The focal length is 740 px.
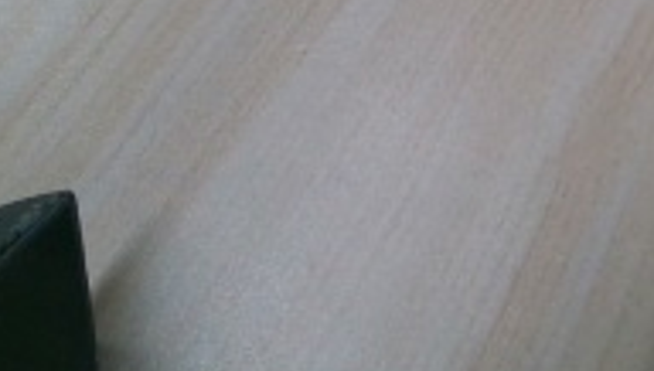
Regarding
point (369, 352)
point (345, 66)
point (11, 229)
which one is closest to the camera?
point (11, 229)

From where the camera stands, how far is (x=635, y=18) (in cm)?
11.8

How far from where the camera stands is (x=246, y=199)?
108 mm

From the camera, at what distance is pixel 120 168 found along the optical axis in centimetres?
11.2

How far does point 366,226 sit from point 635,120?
45 mm

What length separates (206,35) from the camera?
0.399 ft

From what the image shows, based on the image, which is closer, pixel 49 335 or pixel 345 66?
pixel 49 335

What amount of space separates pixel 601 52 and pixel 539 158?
2.3 cm

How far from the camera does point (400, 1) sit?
12.3 centimetres

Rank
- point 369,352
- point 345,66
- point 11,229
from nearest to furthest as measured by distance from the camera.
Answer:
point 11,229 < point 369,352 < point 345,66

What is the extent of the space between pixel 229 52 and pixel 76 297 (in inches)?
2.03

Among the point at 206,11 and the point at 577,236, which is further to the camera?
the point at 206,11

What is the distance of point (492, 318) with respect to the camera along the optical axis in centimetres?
9.8

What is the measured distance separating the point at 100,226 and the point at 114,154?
12 mm

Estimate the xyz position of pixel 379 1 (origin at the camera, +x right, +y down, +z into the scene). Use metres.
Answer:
(0.009, -0.031, 0.123)

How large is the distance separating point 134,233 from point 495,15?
0.219 ft

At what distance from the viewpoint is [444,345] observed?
97mm

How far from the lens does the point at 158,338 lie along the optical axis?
10.0cm

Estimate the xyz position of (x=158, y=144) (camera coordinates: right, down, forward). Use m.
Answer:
(-0.025, -0.006, 0.113)

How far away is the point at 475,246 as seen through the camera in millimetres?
103

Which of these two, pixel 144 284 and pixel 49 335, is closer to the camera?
pixel 49 335

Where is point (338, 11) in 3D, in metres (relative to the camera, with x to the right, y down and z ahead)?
(0.002, -0.029, 0.122)

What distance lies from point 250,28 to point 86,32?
0.088 ft
